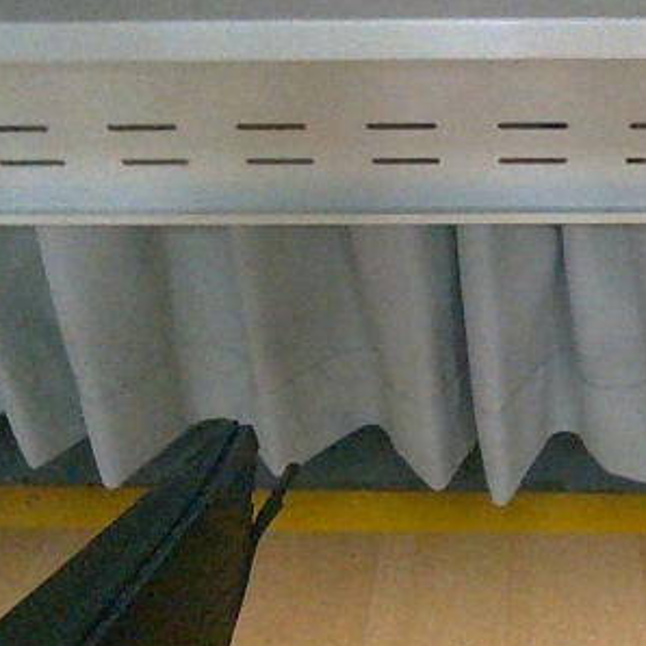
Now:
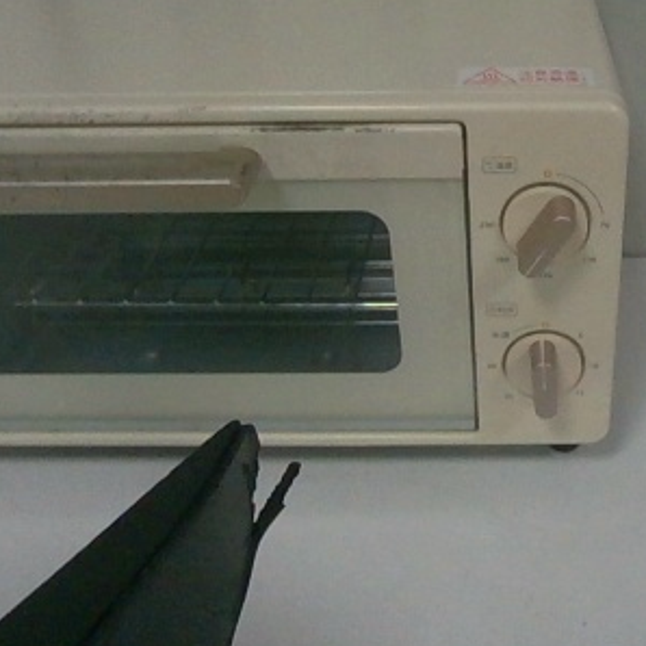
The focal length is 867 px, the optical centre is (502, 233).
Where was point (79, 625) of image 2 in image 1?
on the gripper
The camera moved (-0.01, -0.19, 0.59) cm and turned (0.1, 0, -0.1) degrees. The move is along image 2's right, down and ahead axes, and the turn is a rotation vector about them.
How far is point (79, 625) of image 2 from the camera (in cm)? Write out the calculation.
In image 1: it moves with the camera, so can't triangulate
Depth by eye ≈ 6.8 cm
